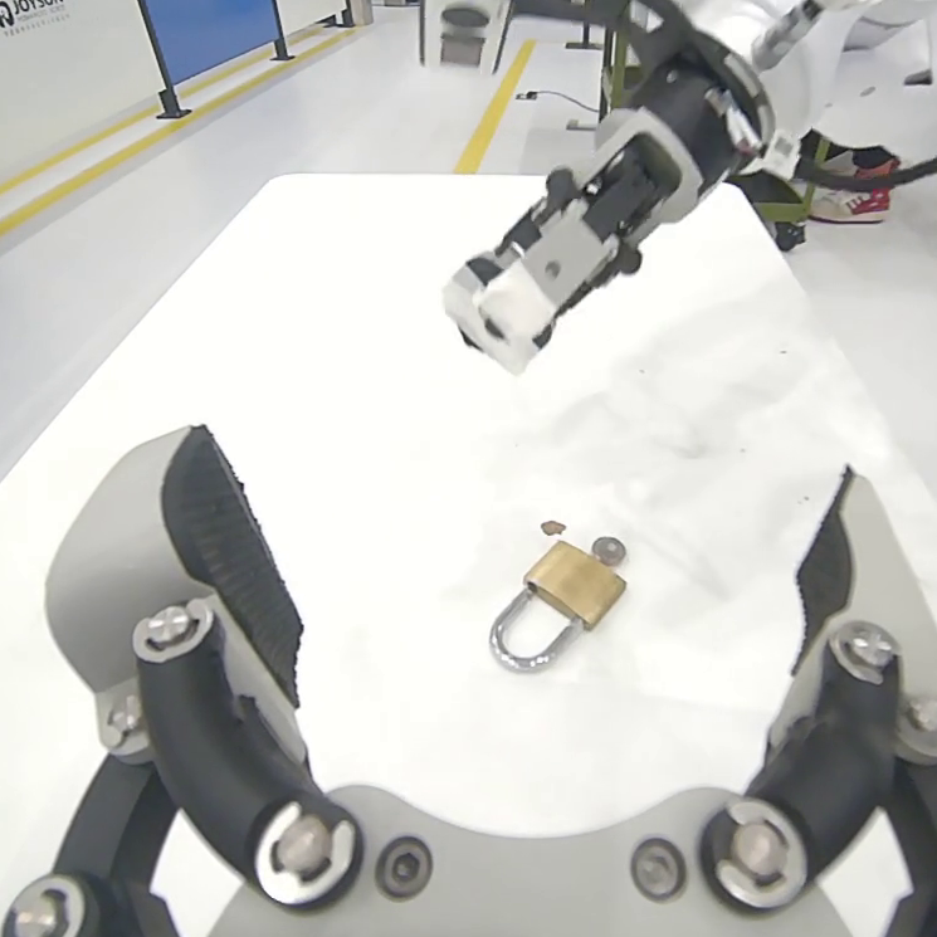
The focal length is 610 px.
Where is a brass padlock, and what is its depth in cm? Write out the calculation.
Pixel: (582, 585)
Edges: (528, 572), (589, 629)
Span in the image = √((589 − 528)² + (629 − 572)²) = 83 px
Actual span ≈ 4.2 cm
Distance from the camera = focal length × actual span ÷ span in the image = 610 × 4.2 ÷ 83 = 30.9 cm
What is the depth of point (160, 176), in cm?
252.1
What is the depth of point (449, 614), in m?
0.309
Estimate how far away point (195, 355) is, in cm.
46.6
